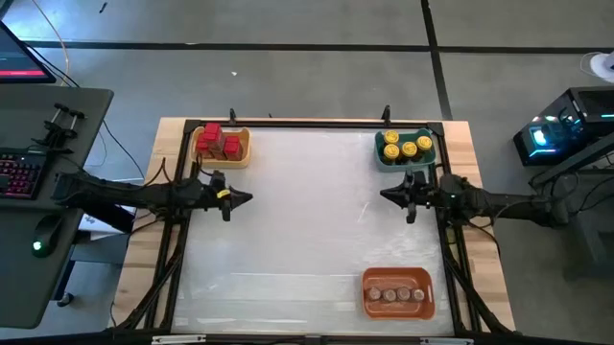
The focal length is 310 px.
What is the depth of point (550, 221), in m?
0.83
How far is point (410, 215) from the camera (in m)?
0.83
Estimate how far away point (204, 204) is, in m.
0.89
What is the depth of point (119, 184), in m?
0.82
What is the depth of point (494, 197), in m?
0.85
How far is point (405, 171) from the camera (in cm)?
93.9
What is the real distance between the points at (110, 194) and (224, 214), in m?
0.30
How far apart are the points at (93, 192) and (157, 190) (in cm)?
15.1
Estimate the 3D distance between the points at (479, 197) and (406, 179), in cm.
20.4
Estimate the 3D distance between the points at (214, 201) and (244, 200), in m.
0.09
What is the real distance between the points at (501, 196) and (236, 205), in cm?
75.9
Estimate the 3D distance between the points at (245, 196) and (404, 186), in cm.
48.0
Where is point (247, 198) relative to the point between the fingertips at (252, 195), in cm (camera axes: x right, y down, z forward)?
-1.6, 0.8, -1.2
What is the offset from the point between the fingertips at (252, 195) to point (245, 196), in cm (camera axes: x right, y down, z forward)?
-2.0, 0.1, -1.9
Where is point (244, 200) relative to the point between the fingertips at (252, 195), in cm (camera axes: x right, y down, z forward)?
-2.4, 1.4, -1.5
